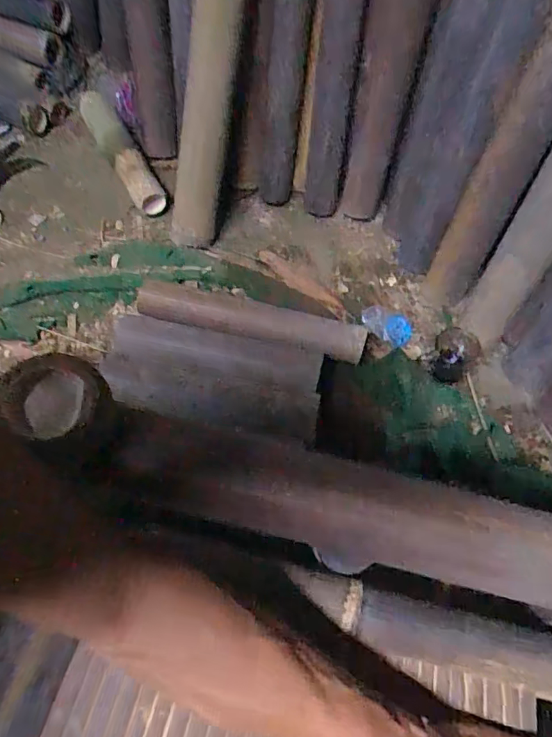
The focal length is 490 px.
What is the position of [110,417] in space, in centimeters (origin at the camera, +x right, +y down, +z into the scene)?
(-11.0, 3.2, 32.7)

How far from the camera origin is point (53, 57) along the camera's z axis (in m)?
1.097

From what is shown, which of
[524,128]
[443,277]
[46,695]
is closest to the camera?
[46,695]

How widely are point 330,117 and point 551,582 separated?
2.510 feet

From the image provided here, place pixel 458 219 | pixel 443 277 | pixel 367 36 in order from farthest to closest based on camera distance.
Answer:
1. pixel 443 277
2. pixel 458 219
3. pixel 367 36

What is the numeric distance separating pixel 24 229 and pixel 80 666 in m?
0.826

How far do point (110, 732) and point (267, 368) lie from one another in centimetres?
55.4

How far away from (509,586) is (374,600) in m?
0.121

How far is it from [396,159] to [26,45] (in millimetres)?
859

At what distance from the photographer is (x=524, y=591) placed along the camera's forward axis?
12.48 inches

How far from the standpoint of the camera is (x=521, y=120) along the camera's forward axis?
705 millimetres

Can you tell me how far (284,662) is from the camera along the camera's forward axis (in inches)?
12.04

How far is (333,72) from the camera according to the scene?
2.311 feet

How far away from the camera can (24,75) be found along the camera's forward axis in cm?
111.8

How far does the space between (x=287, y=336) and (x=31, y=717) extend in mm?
602

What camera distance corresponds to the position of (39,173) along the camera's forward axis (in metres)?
1.017

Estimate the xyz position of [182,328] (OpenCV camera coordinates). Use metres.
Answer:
(-0.162, -0.069, 0.853)

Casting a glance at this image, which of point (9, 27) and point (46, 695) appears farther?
point (9, 27)

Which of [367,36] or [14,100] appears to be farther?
[14,100]

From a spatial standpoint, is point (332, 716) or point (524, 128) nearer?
point (332, 716)

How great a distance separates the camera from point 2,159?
1.019 m

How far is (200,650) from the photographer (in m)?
0.288

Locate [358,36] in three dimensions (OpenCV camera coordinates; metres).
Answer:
(0.100, -0.405, 0.601)
